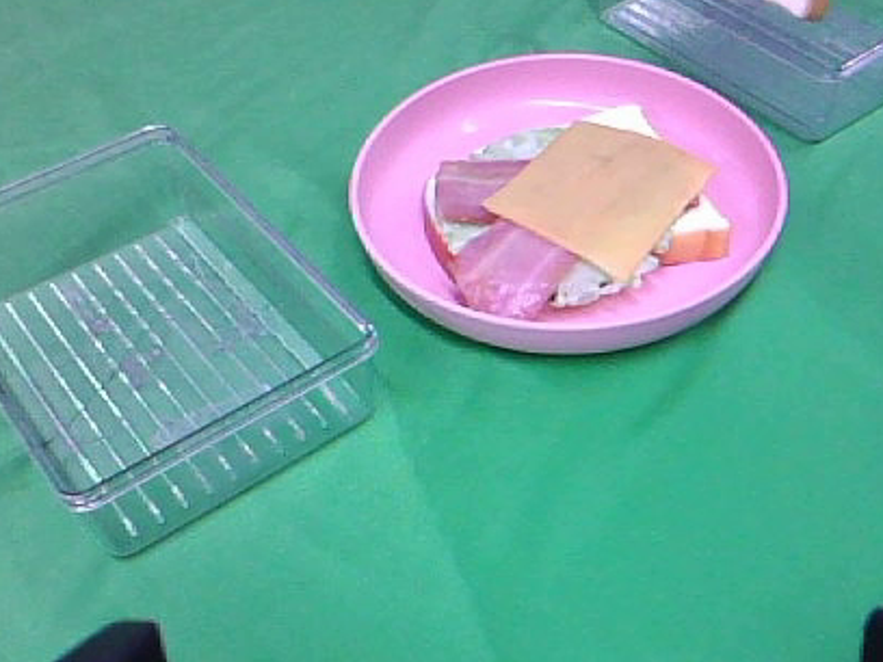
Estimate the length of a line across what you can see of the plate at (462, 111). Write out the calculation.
Actual size ≈ 20.7 cm
Opposite edges: (351, 203), (786, 203)
Apparent size = 786 - 351 = 435 px
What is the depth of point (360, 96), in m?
0.623
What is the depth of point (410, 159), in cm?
55.6
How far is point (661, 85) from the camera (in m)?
0.572
